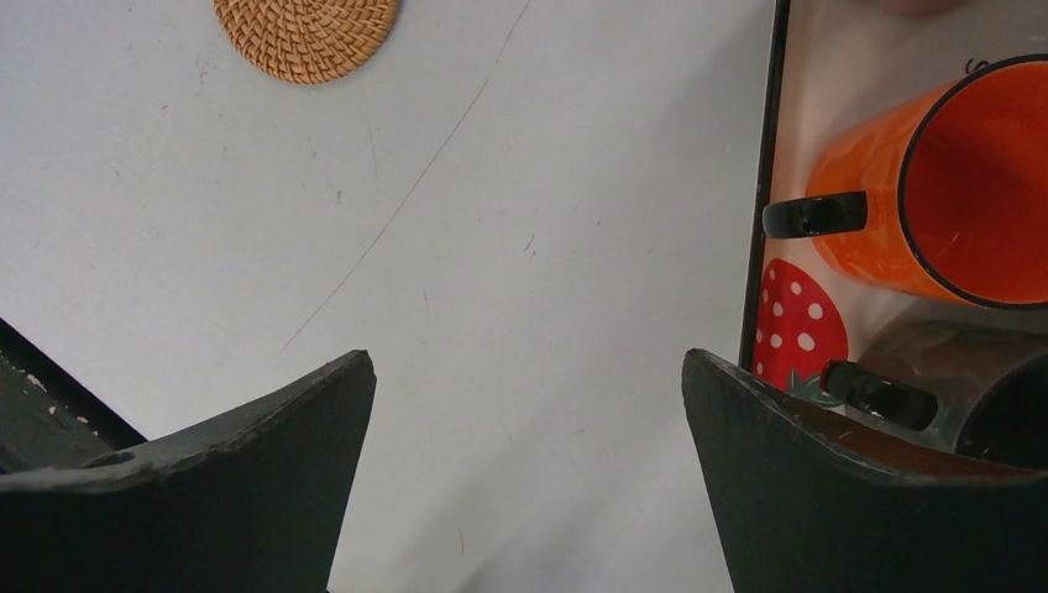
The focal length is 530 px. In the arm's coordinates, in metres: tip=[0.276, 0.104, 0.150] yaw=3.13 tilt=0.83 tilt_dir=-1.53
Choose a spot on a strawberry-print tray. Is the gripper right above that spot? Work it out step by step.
Strawberry-print tray: at (860, 58)
Where the gripper would land: (542, 315)
Gap right in the picture ≈ 0.157 m
Gap up in the picture ≈ 0.129 m
Picture right, in the arm's axes = (cos(yaw), sin(yaw)) = (cos(3.13), sin(3.13)) = (-1.000, 0.012)
Picture up, in the arm's axes = (-sin(yaw), cos(yaw)) = (-0.012, -1.000)
Move = gap right × picture right + gap up × picture up = 0.157 × (-1.000, 0.012) + 0.129 × (-0.012, -1.000) = (-0.159, -0.127) m
New position = tip + move = (0.276, 0.104) + (-0.159, -0.127) = (0.117, -0.023) m
Distance to move = √((-0.159)² + (-0.127)²) = 0.203 m
Lined up (within 0.02 m)? 0.203 ≥ 0.02, so no
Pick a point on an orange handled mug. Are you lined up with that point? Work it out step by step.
Orange handled mug: at (922, 216)
Where the gripper would land: (542, 315)
Gap right in the picture ≈ 0.187 m
Gap up in the picture ≈ 0.051 m
Picture right, in the arm's axes = (cos(yaw), sin(yaw)) = (cos(3.13), sin(3.13)) = (-1.000, 0.012)
Picture up, in the arm's axes = (-sin(yaw), cos(yaw)) = (-0.012, -1.000)
Move = gap right × picture right + gap up × picture up = 0.187 × (-1.000, 0.012) + 0.051 × (-0.012, -1.000) = (-0.188, -0.049) m
New position = tip + move = (0.276, 0.104) + (-0.188, -0.049) = (0.088, 0.055) m
Distance to move = √((-0.188)² + (-0.049)²) = 0.194 m
Lined up (within 0.02 m)? 0.194 ≥ 0.02, so no
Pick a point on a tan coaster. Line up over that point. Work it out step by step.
Tan coaster: at (307, 40)
Where the gripper would land: (542, 315)
Gap right in the picture ≈ -0.123 m
Gap up in the picture ≈ 0.144 m
Picture right, in the arm's axes = (cos(yaw), sin(yaw)) = (cos(3.13), sin(3.13)) = (-1.000, 0.012)
Picture up, in the arm's axes = (-sin(yaw), cos(yaw)) = (-0.012, -1.000)
Move = gap right × picture right + gap up × picture up = -0.123 × (-1.000, 0.012) + 0.144 × (-0.012, -1.000) = (0.121, -0.145) m
New position = tip + move = (0.276, 0.104) + (0.121, -0.145) = (0.397, -0.041) m
Distance to move = √(0.121² + (-0.145)²) = 0.189 m
Already lined up (within 0.02 m)? 0.189 ≥ 0.02, so no
